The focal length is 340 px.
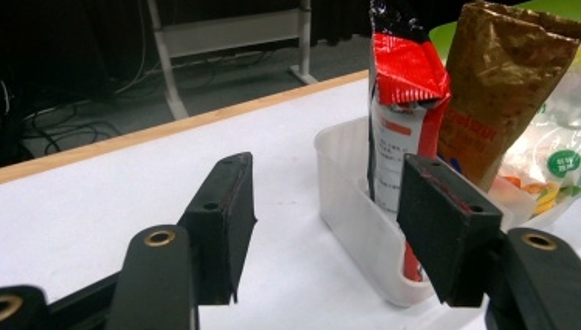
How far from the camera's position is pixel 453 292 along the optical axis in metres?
0.07

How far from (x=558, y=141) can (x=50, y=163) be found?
1.814 feet

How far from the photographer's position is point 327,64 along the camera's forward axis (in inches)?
83.40

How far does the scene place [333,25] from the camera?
7.646 feet

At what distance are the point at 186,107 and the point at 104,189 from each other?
1.42 metres

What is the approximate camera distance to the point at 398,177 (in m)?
0.20

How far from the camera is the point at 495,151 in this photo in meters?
0.27

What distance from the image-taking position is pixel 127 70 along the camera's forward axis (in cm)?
185.9

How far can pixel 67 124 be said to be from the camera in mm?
1604

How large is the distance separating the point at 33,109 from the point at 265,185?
185.3cm

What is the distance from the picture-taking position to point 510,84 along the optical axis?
0.24m

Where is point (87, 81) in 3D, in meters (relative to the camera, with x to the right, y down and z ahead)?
(-0.896, -0.370, 1.483)

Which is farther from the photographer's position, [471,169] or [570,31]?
[471,169]

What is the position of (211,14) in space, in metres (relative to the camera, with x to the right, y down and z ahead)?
(-0.436, -0.831, 1.850)

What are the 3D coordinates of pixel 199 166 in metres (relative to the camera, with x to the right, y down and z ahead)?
(-0.107, 0.002, 0.397)

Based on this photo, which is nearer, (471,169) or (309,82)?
(471,169)

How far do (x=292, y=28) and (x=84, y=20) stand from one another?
37.14 inches

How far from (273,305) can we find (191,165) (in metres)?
0.20

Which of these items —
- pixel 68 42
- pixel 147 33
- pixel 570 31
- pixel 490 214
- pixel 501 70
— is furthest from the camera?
pixel 147 33

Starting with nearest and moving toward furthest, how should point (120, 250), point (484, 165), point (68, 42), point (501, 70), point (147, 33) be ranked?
point (501, 70) < point (484, 165) < point (120, 250) < point (68, 42) < point (147, 33)

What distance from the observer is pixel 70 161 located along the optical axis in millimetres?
425

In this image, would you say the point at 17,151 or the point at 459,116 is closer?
the point at 459,116

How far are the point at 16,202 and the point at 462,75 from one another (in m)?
0.45
